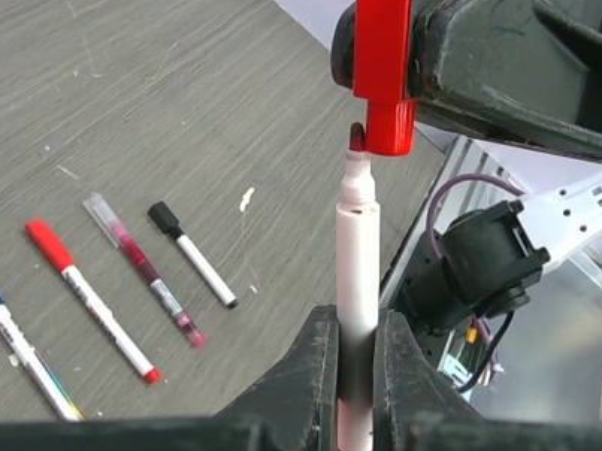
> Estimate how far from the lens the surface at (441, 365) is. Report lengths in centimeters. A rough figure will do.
around 55 cm
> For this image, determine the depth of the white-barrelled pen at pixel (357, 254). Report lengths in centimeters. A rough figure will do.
around 12 cm
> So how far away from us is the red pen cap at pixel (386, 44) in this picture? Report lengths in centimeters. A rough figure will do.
around 10 cm
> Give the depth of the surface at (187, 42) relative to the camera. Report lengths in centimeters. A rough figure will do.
around 62 cm
